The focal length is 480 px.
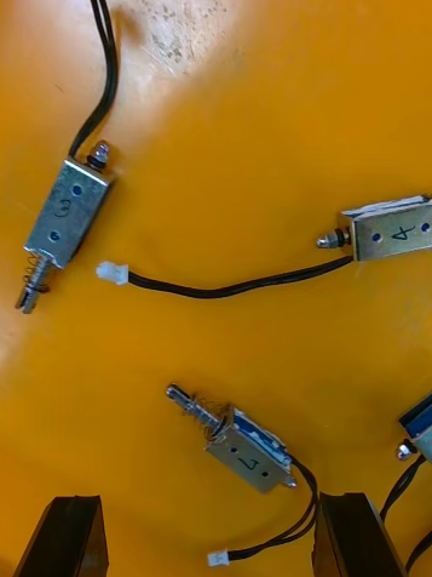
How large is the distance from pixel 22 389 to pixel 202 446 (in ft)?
0.23

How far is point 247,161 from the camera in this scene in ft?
0.48

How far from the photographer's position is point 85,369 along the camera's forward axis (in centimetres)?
16.9

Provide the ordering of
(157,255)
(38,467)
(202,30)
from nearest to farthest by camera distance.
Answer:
1. (202,30)
2. (157,255)
3. (38,467)

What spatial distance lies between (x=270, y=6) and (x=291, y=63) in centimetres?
1.6

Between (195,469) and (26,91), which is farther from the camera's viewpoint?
(195,469)

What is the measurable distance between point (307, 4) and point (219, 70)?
0.03 metres

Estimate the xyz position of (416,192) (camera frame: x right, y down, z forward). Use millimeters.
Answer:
(64, -31, 152)

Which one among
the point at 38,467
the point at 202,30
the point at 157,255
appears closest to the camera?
the point at 202,30

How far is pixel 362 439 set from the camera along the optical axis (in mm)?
181

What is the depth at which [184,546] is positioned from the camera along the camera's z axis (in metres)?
0.20

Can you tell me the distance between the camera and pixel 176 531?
0.19 metres

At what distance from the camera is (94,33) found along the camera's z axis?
0.441ft

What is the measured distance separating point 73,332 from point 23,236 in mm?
36

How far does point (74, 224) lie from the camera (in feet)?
0.45

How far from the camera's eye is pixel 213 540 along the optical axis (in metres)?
0.20

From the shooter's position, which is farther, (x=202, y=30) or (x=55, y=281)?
(x=55, y=281)

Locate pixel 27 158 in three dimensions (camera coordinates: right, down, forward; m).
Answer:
(-0.058, -0.040, 0.145)

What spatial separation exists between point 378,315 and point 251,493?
8.7 centimetres

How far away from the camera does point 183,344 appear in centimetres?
16.7

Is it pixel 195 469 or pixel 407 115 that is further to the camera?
pixel 195 469

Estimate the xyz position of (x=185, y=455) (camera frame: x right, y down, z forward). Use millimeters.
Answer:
(-12, 64, 182)
